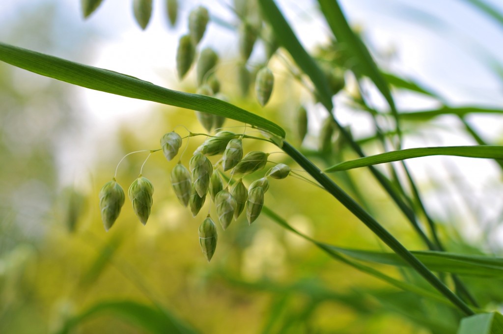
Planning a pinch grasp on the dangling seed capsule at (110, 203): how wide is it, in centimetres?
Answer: 0.7 cm
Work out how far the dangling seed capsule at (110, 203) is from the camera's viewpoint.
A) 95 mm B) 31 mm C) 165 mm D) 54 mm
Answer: C) 165 mm
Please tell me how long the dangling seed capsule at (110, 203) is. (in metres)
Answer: 0.015 m
